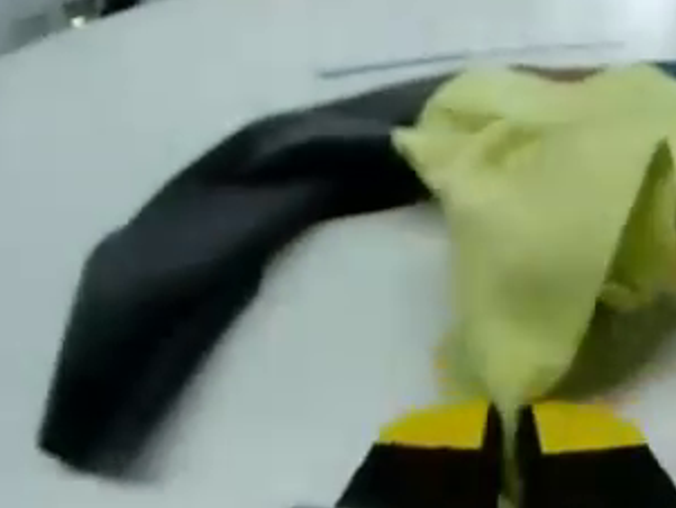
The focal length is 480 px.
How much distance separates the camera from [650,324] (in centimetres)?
14.1

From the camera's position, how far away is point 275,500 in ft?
0.42

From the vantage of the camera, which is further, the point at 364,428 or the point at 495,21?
the point at 495,21

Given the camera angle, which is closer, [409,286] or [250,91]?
[409,286]

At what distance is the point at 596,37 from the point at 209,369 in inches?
16.93

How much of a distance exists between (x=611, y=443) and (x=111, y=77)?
1.778 ft

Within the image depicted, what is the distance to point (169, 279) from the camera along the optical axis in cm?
17.0

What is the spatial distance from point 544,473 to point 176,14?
2.543 feet

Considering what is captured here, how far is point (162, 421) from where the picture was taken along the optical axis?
153 millimetres

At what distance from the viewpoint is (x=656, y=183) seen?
126 mm

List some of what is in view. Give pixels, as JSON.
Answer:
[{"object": "white table", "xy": [39, 151]}]

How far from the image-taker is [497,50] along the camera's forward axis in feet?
1.17

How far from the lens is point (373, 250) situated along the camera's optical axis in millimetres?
198

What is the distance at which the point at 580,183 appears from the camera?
0.445 ft

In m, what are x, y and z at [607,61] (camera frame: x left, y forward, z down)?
(-0.214, 0.324, -0.159)

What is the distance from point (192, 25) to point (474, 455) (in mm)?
642

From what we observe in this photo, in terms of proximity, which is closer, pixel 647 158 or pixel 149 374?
pixel 647 158

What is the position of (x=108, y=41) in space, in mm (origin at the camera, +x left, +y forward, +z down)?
(376, 619, -289)
